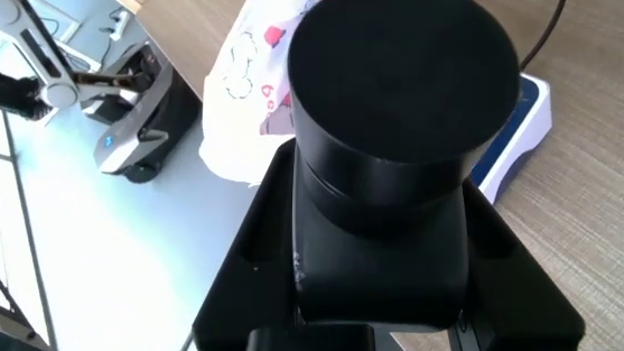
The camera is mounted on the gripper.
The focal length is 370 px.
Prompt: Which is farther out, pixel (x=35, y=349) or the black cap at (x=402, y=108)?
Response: As for pixel (x=35, y=349) and the black cap at (x=402, y=108), the farther away is pixel (x=35, y=349).

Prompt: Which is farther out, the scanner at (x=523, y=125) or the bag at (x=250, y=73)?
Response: As for the scanner at (x=523, y=125) and the bag at (x=250, y=73), the farther away is the bag.

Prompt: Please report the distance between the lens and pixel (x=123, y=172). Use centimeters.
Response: Seen from the camera, pixel (x=123, y=172) lies at a depth of 161 centimeters.

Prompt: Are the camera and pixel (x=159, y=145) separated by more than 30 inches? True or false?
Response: True

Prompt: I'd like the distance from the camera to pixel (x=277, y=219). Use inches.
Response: The estimated depth of pixel (x=277, y=219) from the camera is 4 inches.

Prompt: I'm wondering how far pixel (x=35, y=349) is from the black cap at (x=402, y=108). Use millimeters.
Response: The distance from the black cap at (x=402, y=108) to pixel (x=35, y=349) is 690 millimeters.

